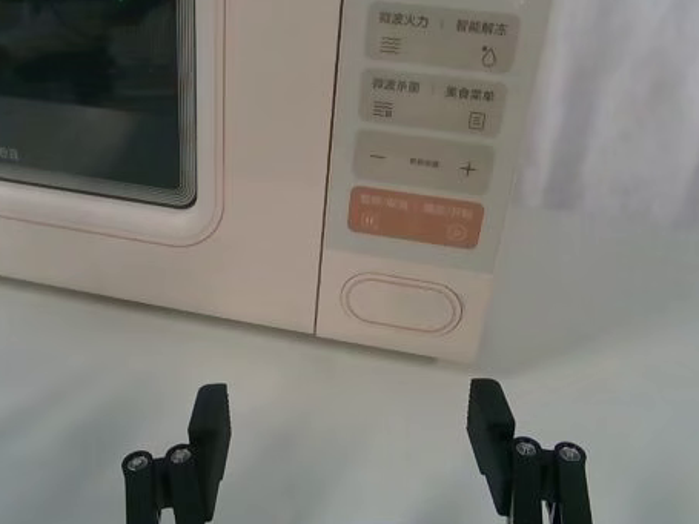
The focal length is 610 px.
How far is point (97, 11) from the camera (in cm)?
26.8
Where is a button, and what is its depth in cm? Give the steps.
Position in the image: (374, 298)
Edge pixels: (344, 293), (460, 313)
Apparent span = √((460 − 344)² + (313 − 293)²) = 118 px
Physical span ≈ 5.6 cm
Distance from the camera = focal length × physical span ÷ apparent span = 610 × 5.6 ÷ 118 = 28.9 cm
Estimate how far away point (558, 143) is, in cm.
58.0
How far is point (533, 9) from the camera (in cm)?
22.7
